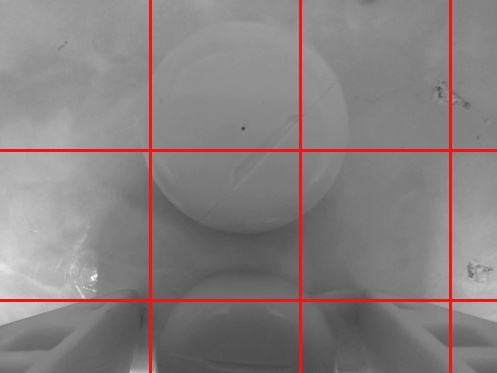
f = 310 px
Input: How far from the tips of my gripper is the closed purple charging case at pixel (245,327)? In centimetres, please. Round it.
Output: About 2 cm
